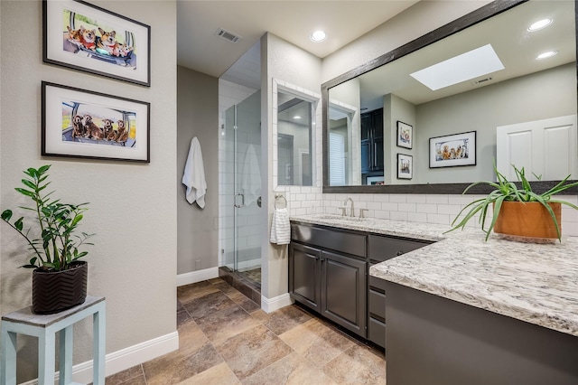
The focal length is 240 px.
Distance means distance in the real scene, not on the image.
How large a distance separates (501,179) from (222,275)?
121 inches

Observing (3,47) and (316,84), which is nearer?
(3,47)

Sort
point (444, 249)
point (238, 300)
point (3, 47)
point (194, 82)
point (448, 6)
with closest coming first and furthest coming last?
point (444, 249) < point (3, 47) < point (448, 6) < point (238, 300) < point (194, 82)

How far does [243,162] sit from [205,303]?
1.75 meters

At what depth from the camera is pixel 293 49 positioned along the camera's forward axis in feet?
8.39

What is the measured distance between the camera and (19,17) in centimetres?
130

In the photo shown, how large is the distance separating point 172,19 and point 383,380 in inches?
113

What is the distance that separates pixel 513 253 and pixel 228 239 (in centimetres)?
298

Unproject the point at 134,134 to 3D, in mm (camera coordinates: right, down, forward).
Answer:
(-1060, -399, 1621)

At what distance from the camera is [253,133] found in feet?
9.94

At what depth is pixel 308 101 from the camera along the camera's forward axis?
9.20ft

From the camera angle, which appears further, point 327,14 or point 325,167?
point 325,167

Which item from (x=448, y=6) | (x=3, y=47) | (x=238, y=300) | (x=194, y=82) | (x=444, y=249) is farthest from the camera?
(x=194, y=82)

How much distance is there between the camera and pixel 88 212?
4.85 feet

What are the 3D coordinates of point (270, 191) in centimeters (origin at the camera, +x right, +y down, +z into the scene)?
(-18, -1, 237)

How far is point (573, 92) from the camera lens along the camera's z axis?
1.39m

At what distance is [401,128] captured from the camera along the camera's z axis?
215cm

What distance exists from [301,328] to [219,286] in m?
1.36

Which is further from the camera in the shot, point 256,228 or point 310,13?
point 256,228

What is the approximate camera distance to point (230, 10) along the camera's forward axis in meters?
2.07

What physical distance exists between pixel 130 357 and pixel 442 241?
2.06 metres

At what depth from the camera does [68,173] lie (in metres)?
1.43

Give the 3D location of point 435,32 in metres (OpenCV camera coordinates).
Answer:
(1.17, -1.28, 1.89)
